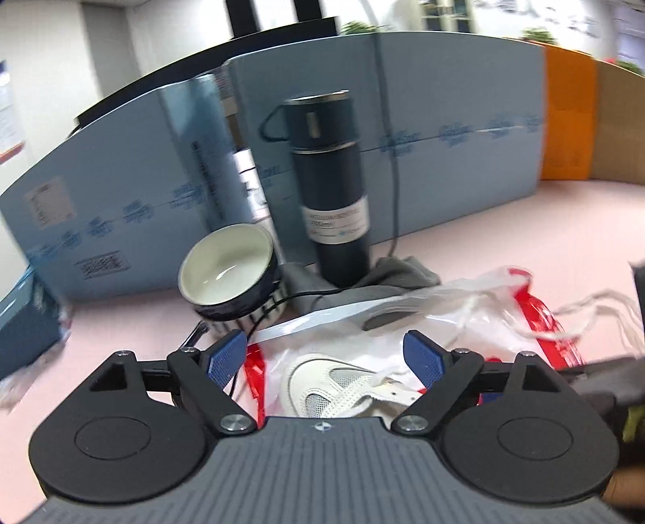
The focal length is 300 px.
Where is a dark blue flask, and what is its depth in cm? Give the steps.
Pixel: (335, 181)
Edge pixels: (298, 196), (365, 184)
Size in pixels = sqrt((365 - 298)^2 + (196 - 184)^2) = 68 px
True size: about 6.6 cm
Depth = focal length * true size / size in pixels = 300 * 6.6 / 68 = 29.1 cm
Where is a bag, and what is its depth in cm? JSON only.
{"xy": [464, 315], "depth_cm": 27.1}
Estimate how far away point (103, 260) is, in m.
0.404
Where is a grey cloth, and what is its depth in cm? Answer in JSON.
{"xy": [403, 274], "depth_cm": 29.6}
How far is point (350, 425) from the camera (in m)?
0.060
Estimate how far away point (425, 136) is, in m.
0.344
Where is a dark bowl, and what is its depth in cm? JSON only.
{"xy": [228, 270], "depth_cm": 35.9}
